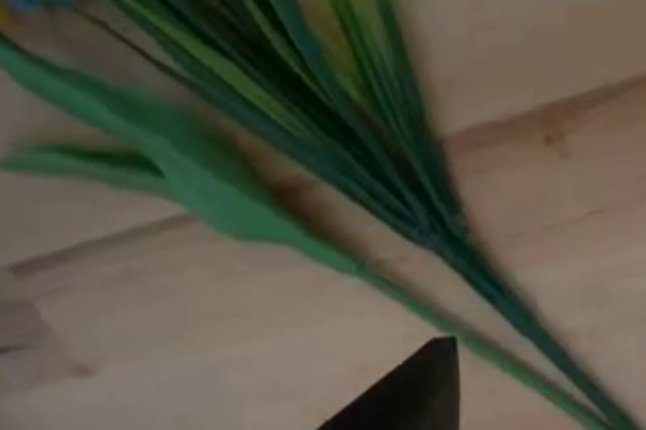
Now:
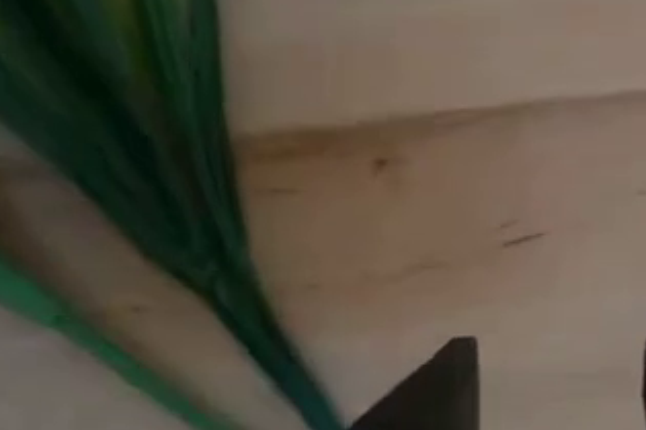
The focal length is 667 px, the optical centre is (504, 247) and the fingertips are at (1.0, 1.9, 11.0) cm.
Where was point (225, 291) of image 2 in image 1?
[447, 248]
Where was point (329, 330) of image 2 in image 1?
[525, 265]
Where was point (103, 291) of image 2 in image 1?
[381, 249]
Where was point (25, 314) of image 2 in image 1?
[338, 269]
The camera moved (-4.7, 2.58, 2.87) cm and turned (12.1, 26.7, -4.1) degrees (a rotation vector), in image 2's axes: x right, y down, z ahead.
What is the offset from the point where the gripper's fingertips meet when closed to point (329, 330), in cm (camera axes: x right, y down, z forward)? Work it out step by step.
Same point in image 1: (525, 265)
Lens distortion: small
With the camera's turn undone = (525, 265) rotated by (-12.1, -26.7, 4.1) degrees = (182, 410)
Disparity in x = 182 − 329 = -147 px
Pixels from centre = 182 − 504 = -322 px
Depth = (focal length × move right − pixels from centre × move ahead) ÷ disparity = (667 × (-4.7) − (-322) × 2.87) ÷ (-147) = (-3134.9 − (-924.14)) ÷ (-147) = -2210.76 ÷ (-147) = 15.0 cm
Right of the camera = (x − centre x) × depth ÷ focal length = (329 − 504) × 15.0 ÷ 667 = -3.9 cm
Down from the camera = (y − centre y) × depth ÷ focal length = (330 − 247) × 15.0 ÷ 667 = 1.9 cm
Offset = (right, down, depth) − fingertips = (-3.9, 1.9, 15.0) − (1.0, 1.9, 11.0) = (-4.9, 0.0, 4.0) cm
Would closing now pinch that exact spot? no
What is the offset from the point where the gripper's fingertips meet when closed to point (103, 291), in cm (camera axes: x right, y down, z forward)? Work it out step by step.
Same point in image 1: (381, 249)
Lens distortion: small
With the camera's turn undone = (381, 249) rotated by (-12.1, -26.7, 4.1) degrees = (-17, 388)
Disparity in x = -17 − 103 = -120 px
Pixels from centre = -17 − 504 = -521 px
Depth = (focal length × move right − pixels from centre × move ahead) ÷ disparity = (667 × (-4.7) − (-521) × 2.87) ÷ (-120) = (-3134.9 − (-1495.27)) ÷ (-120) = -1639.63 ÷ (-120) = 13.7 cm
Right of the camera = (x − centre x) × depth ÷ focal length = (103 − 504) × 13.7 ÷ 667 = -8.2 cm
Down from the camera = (y − centre y) × depth ÷ focal length = (291 − 247) × 13.7 ÷ 667 = 0.9 cm
Offset = (right, down, depth) − fingertips = (-8.2, 0.9, 13.7) − (1.0, 1.9, 11.0) = (-9.2, -1.0, 2.7) cm
Would closing now pinch that exact spot? no
